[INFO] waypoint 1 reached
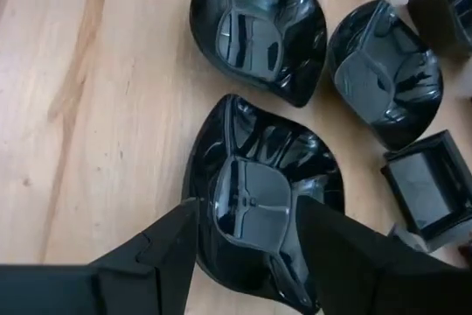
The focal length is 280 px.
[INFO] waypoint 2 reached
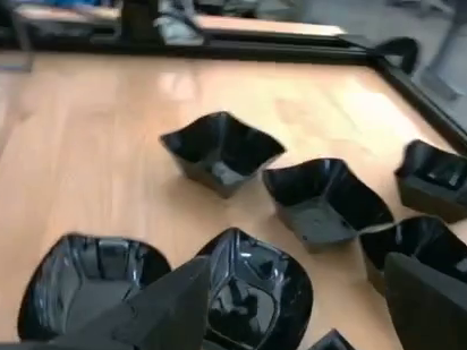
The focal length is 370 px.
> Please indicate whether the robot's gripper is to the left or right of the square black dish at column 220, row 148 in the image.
Right
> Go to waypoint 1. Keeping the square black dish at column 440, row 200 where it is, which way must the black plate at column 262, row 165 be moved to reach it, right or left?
Right
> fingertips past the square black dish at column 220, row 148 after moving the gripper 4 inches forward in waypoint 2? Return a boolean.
False
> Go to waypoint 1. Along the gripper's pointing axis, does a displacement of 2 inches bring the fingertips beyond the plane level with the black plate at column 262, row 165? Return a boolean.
True
